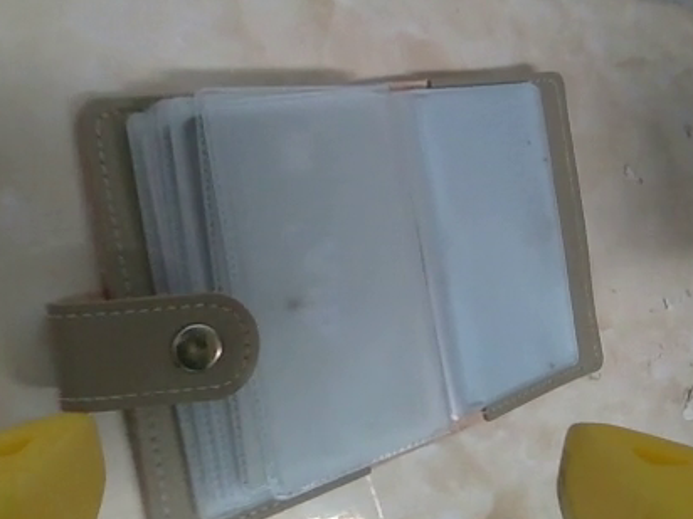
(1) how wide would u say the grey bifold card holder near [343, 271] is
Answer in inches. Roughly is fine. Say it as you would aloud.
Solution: four inches
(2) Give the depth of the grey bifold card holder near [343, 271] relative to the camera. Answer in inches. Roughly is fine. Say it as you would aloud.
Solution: seven inches
